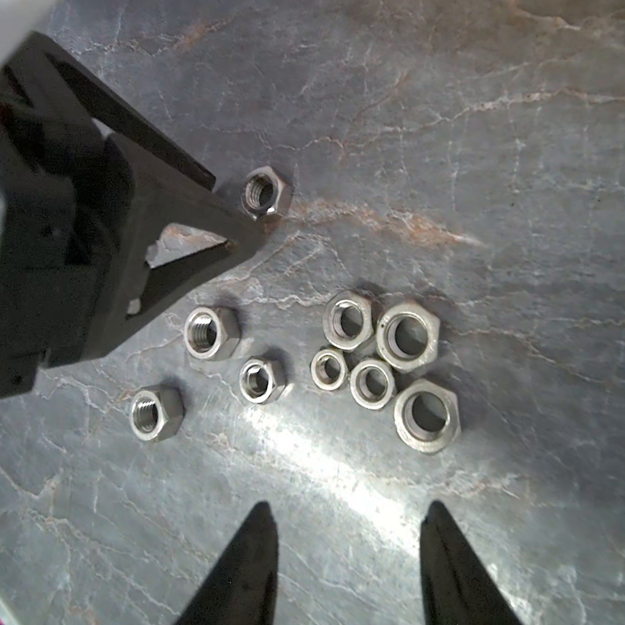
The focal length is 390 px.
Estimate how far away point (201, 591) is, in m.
0.07
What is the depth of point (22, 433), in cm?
24.4
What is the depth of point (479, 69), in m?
0.15
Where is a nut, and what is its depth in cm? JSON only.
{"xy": [428, 422], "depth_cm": 14.8}
